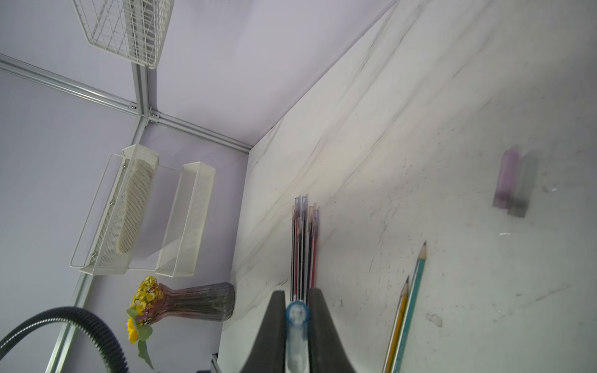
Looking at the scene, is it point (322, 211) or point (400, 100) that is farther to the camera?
point (322, 211)

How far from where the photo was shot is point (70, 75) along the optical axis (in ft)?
2.078

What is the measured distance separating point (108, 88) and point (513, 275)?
0.983 m

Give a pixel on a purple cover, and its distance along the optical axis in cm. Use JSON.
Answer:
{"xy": [507, 176], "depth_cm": 17.9}

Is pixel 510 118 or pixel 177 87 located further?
pixel 177 87

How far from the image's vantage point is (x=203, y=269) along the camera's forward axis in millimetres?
739

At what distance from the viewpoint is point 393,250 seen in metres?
0.253

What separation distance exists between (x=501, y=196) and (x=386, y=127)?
0.514 ft

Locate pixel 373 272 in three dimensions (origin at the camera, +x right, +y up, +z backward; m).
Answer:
(0.102, -0.108, -0.269)

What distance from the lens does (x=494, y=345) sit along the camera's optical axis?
0.166 m

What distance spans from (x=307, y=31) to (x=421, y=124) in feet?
1.054

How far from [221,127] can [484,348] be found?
33.37 inches

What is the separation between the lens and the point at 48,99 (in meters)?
0.625

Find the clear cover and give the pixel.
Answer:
[296,329]

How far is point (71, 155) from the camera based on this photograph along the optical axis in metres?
0.623

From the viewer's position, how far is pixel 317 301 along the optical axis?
8.4 cm

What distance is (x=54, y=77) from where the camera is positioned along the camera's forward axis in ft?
2.059

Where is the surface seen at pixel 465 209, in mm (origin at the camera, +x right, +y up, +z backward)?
(165, -25, -202)

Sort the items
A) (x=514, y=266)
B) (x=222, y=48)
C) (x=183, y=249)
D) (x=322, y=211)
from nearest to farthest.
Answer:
1. (x=514, y=266)
2. (x=322, y=211)
3. (x=222, y=48)
4. (x=183, y=249)
